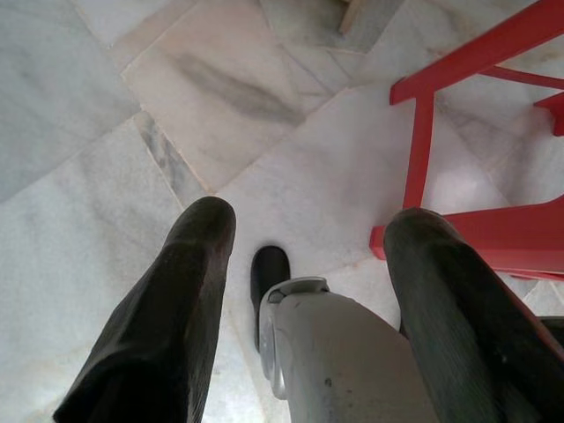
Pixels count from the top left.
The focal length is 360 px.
the surface at (150,122) vs the stool leg at (420,150), which is further away
I'd go with the surface at (150,122).
camera to the surface at (507,137) distance pls
Looks like 71.4 centimetres.
depth of the surface at (14,173)
That's 64.3 centimetres.
From the viewpoint of this shot, is the surface at (468,181) under 30 centimetres away?
nope
Find the depth of the surface at (166,129).
I'd estimate 66.1 centimetres.
What distance is the surface at (78,107) from the camera at?
Maybe 65.3 centimetres.
need distance the surface at (78,107) to the stool leg at (420,150)
Looks like 60.4 centimetres.
